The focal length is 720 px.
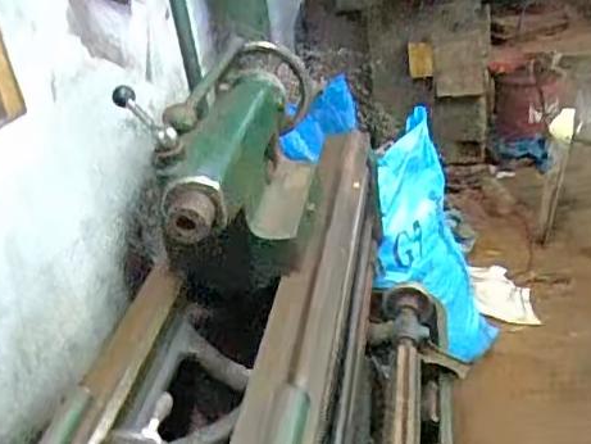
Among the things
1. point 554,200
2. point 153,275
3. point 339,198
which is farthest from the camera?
point 554,200

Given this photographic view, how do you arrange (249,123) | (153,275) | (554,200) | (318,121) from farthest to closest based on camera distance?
(554,200) > (153,275) > (318,121) > (249,123)

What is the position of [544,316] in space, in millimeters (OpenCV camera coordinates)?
(790, 299, 2265)

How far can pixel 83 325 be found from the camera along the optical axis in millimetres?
2206

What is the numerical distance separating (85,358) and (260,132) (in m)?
1.428

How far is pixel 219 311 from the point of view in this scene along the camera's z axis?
1.068m

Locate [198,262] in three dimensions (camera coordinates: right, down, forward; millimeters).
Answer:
(-136, 57, 1012)

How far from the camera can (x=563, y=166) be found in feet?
8.434

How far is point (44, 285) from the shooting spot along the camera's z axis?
2047mm

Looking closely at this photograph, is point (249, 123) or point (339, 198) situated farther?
point (339, 198)

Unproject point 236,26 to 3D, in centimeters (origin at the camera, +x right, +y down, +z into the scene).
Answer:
(-20.1, -66.8, 246.3)

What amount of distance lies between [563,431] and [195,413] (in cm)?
129.2

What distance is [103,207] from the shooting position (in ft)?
7.135

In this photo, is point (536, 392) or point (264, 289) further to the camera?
point (536, 392)

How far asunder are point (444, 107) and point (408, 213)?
1.271 m

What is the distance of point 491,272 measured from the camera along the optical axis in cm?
244.7

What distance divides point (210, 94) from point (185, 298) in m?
0.345

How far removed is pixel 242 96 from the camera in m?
1.189

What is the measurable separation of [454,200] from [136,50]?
179.0 cm

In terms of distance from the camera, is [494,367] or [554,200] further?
[554,200]

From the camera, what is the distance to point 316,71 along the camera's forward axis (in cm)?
241.9

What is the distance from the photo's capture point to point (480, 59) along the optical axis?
9.275 ft

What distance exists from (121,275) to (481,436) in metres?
1.198
